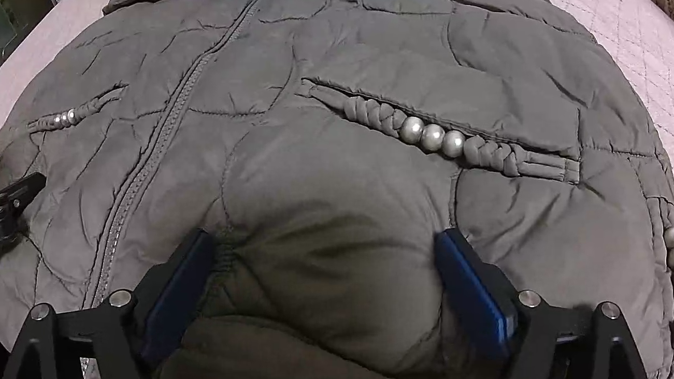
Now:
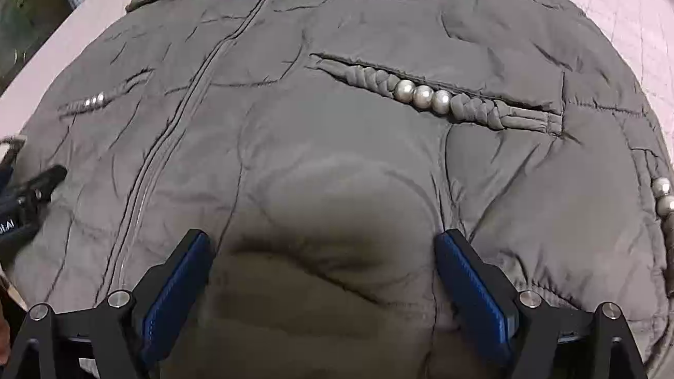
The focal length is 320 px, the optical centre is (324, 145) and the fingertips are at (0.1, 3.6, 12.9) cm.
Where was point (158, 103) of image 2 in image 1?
[130, 128]
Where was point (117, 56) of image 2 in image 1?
[90, 65]
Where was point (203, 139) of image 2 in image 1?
[180, 180]
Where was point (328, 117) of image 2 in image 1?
[325, 161]
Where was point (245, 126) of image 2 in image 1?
[229, 169]
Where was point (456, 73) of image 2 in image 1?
[467, 109]
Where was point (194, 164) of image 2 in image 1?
[169, 213]
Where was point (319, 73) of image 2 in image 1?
[313, 102]
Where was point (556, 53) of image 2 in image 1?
[571, 86]
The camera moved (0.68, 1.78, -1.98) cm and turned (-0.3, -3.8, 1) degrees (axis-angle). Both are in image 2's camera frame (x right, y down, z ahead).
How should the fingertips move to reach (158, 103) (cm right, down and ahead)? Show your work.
Match in image 1: (130, 128)
Lens distortion: too large to triangulate
Depth by eye ≈ 18.1 cm
Right of the camera ≈ -10.5 cm
Down from the camera ≈ -2.6 cm
Offset = (right, down, depth) - fingertips = (-10.5, -2.6, 18.1) - (0.1, 3.6, 12.9) = (-10.6, -6.2, 5.2) cm
Between the fingers? no
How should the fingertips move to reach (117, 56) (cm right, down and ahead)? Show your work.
Match in image 1: (90, 65)
Lens distortion: too large to triangulate
Depth by eye ≈ 25.4 cm
Right of the camera ≈ -20.0 cm
Down from the camera ≈ -8.6 cm
Offset = (right, down, depth) - fingertips = (-20.0, -8.6, 25.4) - (0.1, 3.6, 12.9) = (-20.1, -12.2, 12.5) cm
Between the fingers? no
